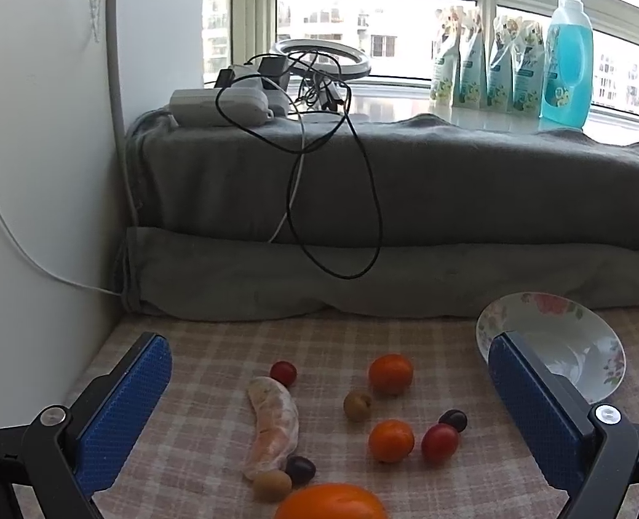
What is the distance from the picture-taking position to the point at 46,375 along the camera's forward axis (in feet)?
0.96

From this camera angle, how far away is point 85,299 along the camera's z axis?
37.0cm

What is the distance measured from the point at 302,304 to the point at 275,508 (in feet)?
0.78

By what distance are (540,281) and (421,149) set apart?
22.8 centimetres

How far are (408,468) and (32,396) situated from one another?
13.62 inches

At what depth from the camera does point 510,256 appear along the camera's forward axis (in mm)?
424

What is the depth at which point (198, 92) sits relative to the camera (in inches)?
16.43

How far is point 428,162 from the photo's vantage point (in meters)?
0.40

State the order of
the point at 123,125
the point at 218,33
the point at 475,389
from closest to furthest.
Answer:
the point at 475,389 < the point at 123,125 < the point at 218,33

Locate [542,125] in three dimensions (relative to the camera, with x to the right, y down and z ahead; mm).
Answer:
(481, -278, 674)

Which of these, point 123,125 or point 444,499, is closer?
point 444,499

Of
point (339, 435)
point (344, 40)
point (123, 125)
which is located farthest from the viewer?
point (344, 40)

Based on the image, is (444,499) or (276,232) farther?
(276,232)

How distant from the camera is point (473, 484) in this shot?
248 millimetres

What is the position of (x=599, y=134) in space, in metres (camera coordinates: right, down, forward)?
(0.581, -0.244, 0.593)

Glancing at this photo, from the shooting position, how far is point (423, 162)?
399 millimetres

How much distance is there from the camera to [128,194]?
428 mm

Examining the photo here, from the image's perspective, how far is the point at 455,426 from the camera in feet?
0.94

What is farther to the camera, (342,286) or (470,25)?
(470,25)

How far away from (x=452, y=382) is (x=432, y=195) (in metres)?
0.21

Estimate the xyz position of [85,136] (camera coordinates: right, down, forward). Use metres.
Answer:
(-0.263, -0.131, 0.348)

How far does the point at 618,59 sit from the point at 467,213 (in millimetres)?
1221

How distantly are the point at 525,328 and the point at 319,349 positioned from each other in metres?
0.24
